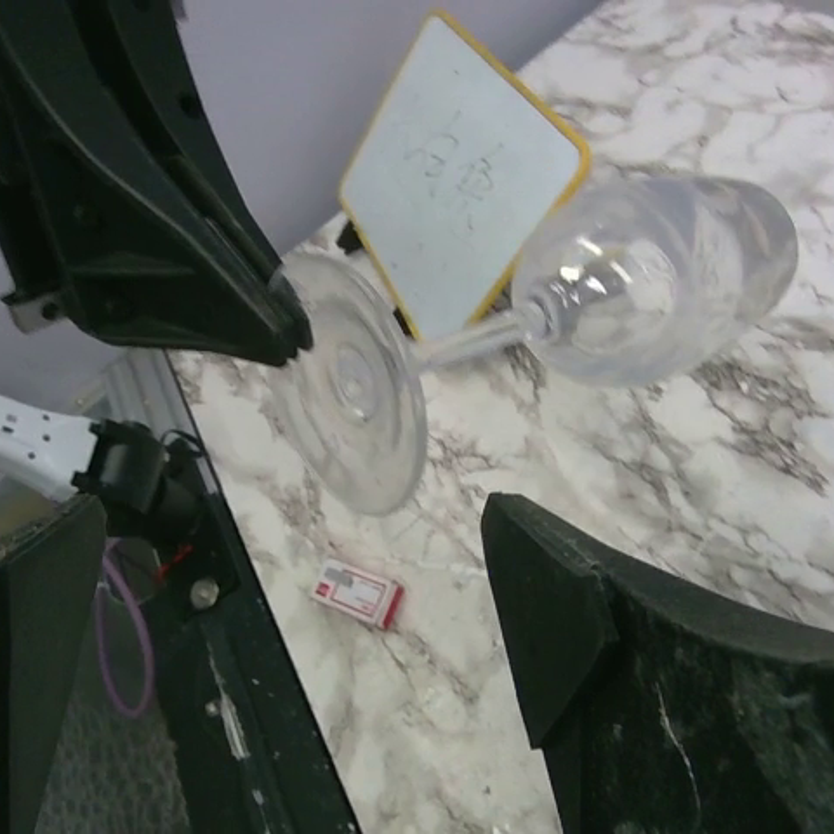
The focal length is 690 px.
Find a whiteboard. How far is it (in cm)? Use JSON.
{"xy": [463, 164], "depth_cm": 58.9}
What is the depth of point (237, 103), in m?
0.718
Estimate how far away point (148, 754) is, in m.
0.573
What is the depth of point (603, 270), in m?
0.200
